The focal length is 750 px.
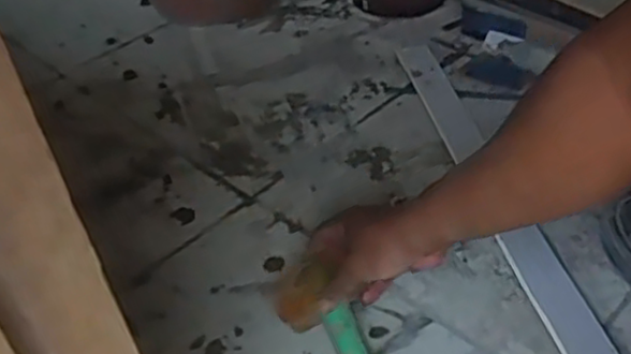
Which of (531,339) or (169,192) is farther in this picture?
(169,192)

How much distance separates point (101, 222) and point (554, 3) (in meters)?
0.63

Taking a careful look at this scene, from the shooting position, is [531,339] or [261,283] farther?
[261,283]

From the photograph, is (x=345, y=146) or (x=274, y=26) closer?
(x=345, y=146)

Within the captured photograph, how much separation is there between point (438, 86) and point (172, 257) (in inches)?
16.49

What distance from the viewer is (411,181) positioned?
0.85 metres

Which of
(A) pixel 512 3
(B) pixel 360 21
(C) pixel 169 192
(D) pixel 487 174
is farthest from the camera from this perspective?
(B) pixel 360 21

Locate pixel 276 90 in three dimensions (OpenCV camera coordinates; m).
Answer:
(-0.052, -0.118, 1.032)

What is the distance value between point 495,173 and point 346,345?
0.729 ft

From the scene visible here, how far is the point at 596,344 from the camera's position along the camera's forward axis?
0.65 meters

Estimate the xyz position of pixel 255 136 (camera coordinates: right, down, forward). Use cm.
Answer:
(-7.4, -5.1, 96.5)

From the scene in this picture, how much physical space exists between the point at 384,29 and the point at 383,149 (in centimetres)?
28.5

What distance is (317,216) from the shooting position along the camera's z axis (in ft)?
2.73

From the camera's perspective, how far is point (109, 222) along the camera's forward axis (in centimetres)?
86.3

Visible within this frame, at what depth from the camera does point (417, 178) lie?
0.84 m

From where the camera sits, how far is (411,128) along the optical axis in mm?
947

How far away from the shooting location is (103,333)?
278mm

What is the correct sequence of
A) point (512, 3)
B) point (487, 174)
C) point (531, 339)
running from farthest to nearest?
point (512, 3), point (531, 339), point (487, 174)

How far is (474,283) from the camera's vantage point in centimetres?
74.5

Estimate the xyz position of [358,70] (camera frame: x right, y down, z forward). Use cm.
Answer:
(6.2, -15.0, 105.1)

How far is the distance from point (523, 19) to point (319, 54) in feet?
0.97

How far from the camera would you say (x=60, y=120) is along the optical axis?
3.340ft

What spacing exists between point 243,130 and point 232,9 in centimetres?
33.0
